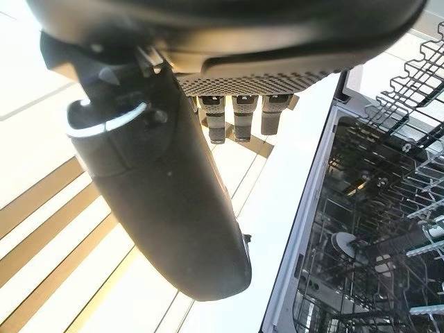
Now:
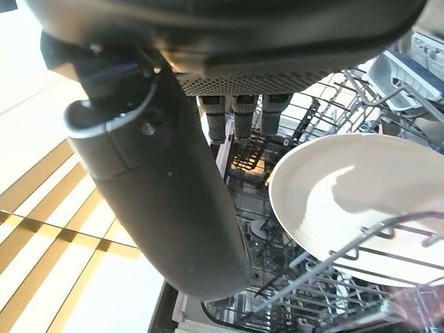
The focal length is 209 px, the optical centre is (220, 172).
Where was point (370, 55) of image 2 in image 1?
on the gripper
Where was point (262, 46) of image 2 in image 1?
on the gripper
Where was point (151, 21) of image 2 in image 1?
on the gripper
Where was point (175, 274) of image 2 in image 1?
on the gripper
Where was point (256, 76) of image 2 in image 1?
on the gripper
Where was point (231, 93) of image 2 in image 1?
on the gripper
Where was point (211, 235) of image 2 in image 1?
on the gripper
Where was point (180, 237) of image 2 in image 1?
on the gripper
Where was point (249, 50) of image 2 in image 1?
on the gripper
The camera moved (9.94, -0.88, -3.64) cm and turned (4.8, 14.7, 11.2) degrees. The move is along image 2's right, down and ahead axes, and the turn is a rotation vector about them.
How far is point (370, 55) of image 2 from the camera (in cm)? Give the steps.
Match in image 1: it moves with the camera, so can't triangulate
Depth ≈ 5.1 cm
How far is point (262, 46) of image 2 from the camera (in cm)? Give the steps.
Match in image 1: it moves with the camera, so can't triangulate
Depth ≈ 4.8 cm
